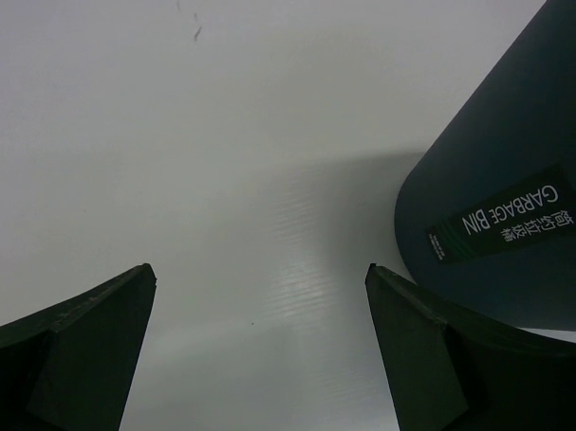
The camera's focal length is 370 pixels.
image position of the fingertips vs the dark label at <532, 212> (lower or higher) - Lower.
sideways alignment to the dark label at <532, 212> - Right by 11 centimetres.
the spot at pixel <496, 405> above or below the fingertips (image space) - Below.
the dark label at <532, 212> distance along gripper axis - 2 centimetres.
